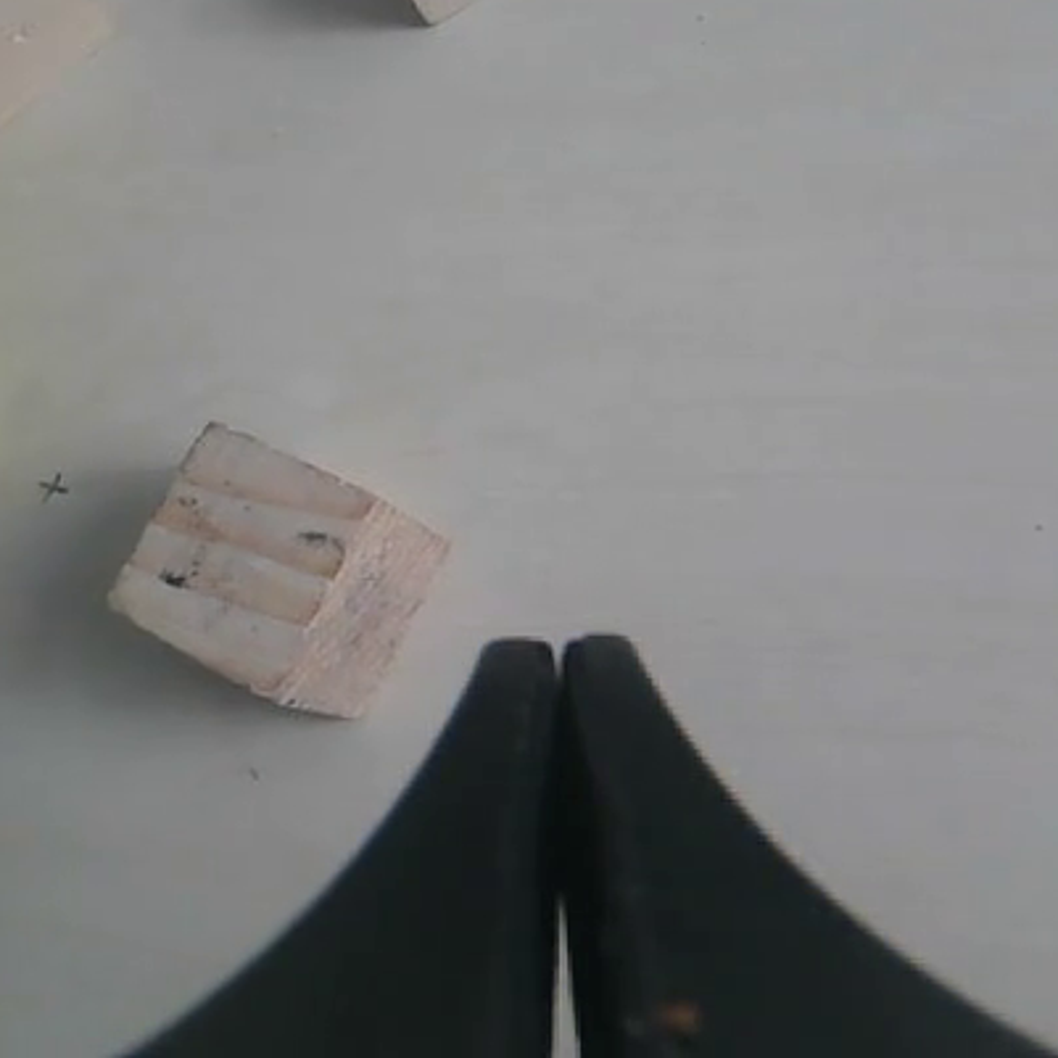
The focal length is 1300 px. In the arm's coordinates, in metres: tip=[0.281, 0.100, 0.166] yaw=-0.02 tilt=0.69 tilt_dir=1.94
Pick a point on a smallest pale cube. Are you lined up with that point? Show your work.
Smallest pale cube: pixel (273, 571)
Going straight down, the gripper lands at: (778, 746)
Offset right in the image: about -0.106 m
Offset up in the image: about 0.036 m
Image right, in the arm's axes = (cos(yaw), sin(yaw)) = (cos(-0.02), sin(-0.02)) = (1.000, -0.020)
Image up, in the arm's axes = (-sin(yaw), cos(yaw)) = (0.020, 1.000)
Move = offset right * image right + offset up * image up = -0.106 * (1.000, -0.020) + 0.036 * (0.020, 1.000) = (-0.105, 0.038) m
Goal = tip + move = (0.281, 0.100) + (-0.105, 0.038) = (0.176, 0.138) m
Distance to move = sqrt((-0.105)^2 + 0.038^2) = 0.112 m
Lined up (within 0.02 m)? 0.112 >= 0.02, so no
